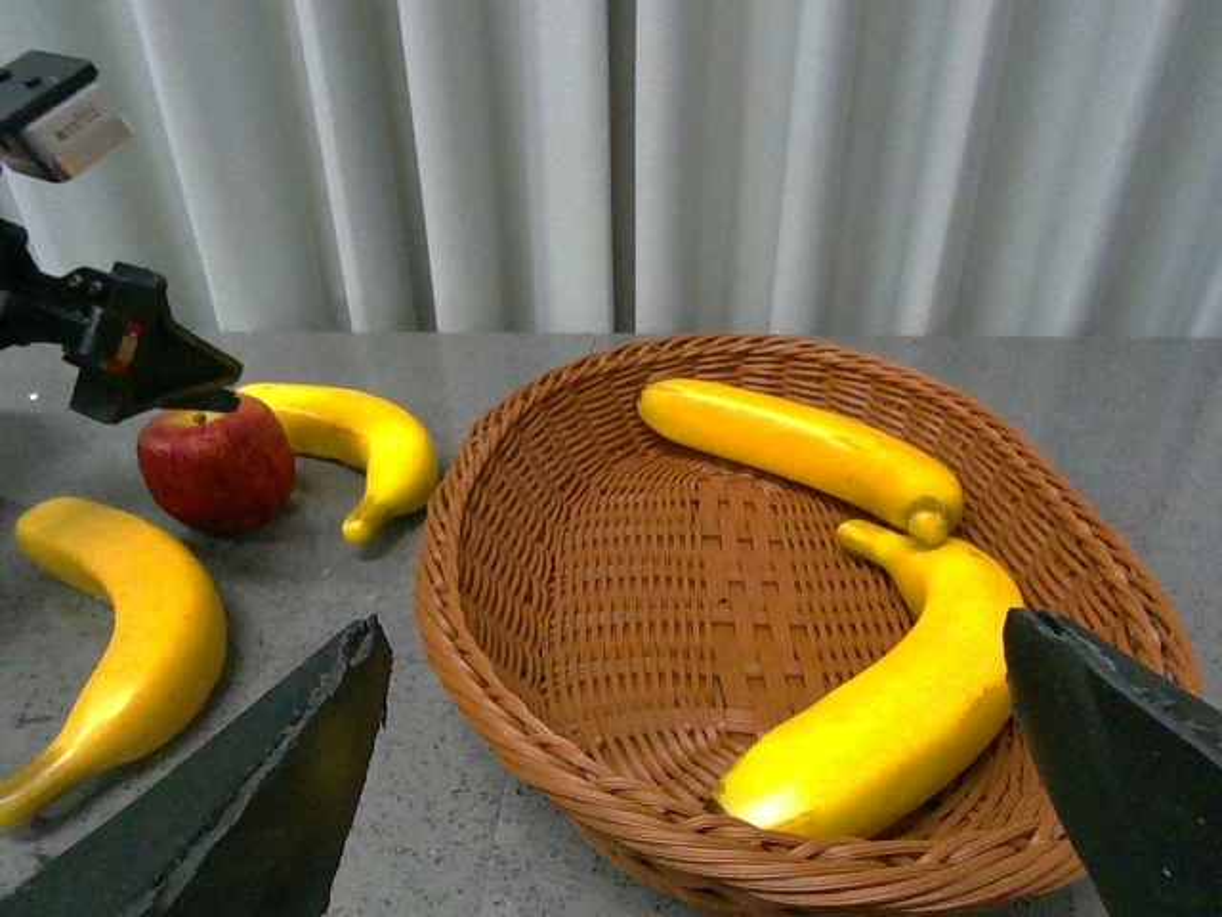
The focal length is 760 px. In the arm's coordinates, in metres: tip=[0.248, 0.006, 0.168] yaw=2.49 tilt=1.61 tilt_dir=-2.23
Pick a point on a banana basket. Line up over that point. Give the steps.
Banana basket: at (449, 593)
Spot straight below the gripper: below the image
Gap right in the image ≈ -0.065 m
Gap up in the image ≈ 0.129 m
Image right, in the arm's axes = (cos(yaw), sin(yaw)) = (cos(2.49), sin(2.49)) = (-0.795, 0.606)
Image up, in the arm's axes = (-sin(yaw), cos(yaw)) = (-0.606, -0.795)
Move = gap right × image right + gap up × image up = -0.065 × (-0.795, 0.606) + 0.129 × (-0.606, -0.795) = (-0.026, -0.142) m
Goal = tip + move = (0.248, 0.006) + (-0.026, -0.142) = (0.222, -0.136) m
Distance to move = √((-0.026)² + (-0.142)²) = 0.144 m
Already lined up (within 0.02 m)? 0.144 ≥ 0.02, so no
